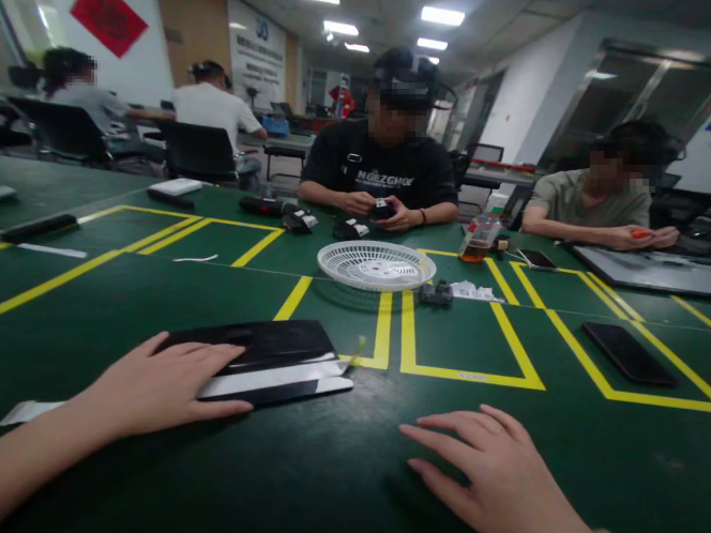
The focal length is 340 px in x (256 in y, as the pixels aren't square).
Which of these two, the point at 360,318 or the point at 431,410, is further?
the point at 360,318

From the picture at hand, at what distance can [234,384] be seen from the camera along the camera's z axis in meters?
0.358

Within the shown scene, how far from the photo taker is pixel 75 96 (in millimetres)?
2357

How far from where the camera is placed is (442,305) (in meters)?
0.602

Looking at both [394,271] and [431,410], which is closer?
[431,410]

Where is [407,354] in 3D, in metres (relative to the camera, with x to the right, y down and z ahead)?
(0.072, 0.162, 0.454)

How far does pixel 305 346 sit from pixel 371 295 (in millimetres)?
208

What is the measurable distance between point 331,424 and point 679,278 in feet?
3.378

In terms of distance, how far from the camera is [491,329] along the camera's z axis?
0.542 m

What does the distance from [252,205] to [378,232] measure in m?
0.344

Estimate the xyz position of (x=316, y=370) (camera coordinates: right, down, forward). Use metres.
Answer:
(-0.046, 0.166, 0.393)

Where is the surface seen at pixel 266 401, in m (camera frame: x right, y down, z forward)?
(-0.095, 0.192, 0.350)

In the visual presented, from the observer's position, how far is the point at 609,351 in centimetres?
50.2

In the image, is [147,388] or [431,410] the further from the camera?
[431,410]

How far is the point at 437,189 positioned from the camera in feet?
3.989

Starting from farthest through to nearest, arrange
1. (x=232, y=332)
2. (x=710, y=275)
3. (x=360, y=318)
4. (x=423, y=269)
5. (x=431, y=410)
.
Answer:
(x=710, y=275)
(x=423, y=269)
(x=360, y=318)
(x=232, y=332)
(x=431, y=410)

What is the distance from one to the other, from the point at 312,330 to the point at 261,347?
0.079 m

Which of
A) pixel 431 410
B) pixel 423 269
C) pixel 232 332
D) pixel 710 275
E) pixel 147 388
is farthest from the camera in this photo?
pixel 710 275

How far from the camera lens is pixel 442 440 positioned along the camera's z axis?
24.8cm

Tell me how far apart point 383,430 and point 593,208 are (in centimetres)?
142.2

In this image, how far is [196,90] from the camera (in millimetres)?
2366

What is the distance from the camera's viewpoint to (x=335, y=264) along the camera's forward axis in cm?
65.4

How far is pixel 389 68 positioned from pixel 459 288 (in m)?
0.797
